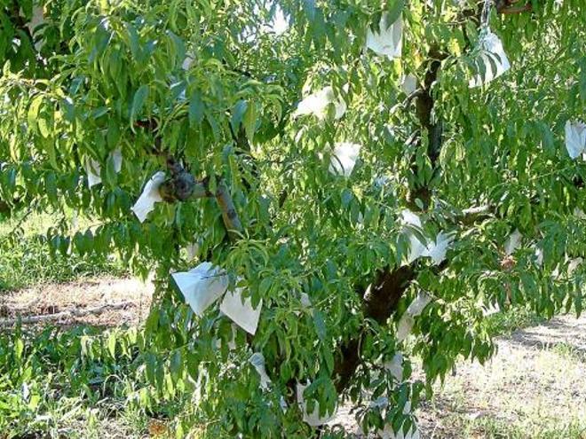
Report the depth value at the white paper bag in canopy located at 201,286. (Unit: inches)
151.7 in

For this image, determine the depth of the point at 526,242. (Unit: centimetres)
441.0 cm

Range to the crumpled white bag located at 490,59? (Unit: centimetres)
398.8 cm

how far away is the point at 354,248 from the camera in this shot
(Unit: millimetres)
4043 mm

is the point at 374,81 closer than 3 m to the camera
No

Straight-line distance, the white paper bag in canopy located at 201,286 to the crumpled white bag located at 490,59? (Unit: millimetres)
1164 mm

